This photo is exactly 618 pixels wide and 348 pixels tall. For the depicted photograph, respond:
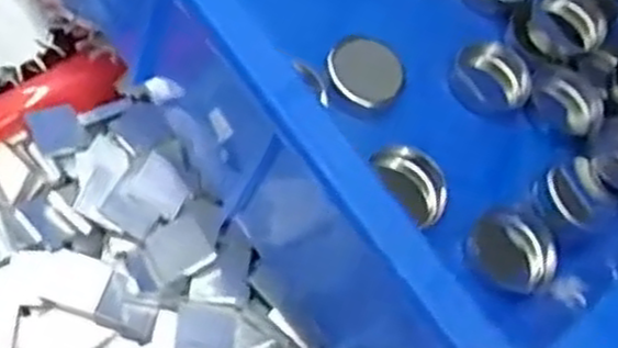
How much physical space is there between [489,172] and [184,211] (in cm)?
11.1

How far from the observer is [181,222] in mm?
293

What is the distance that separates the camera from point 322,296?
0.28 m

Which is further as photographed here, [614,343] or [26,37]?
[26,37]

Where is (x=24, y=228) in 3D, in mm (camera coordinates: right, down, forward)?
(-105, 20, 293)

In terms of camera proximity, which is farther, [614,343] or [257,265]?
[257,265]

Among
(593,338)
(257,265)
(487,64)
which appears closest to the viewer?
(593,338)

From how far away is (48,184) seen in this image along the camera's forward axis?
0.30 meters

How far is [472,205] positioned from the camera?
0.927ft

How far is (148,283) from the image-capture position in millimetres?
287

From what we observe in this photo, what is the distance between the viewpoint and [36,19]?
330 millimetres

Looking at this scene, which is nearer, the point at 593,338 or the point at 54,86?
the point at 593,338

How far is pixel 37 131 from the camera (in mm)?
308

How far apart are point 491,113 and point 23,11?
0.641 feet

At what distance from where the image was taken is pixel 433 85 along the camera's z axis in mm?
303

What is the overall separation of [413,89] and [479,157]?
0.04 metres

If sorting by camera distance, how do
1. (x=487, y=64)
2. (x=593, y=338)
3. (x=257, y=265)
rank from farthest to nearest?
(x=487, y=64) > (x=257, y=265) > (x=593, y=338)

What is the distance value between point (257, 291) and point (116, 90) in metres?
0.10

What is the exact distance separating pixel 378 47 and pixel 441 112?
0.111 feet

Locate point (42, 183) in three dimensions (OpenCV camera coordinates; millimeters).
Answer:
(-101, 4, 302)

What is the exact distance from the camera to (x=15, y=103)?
318 mm

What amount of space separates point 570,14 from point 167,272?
0.20m

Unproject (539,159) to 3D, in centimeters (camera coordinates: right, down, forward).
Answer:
(8.5, -0.5, 30.1)
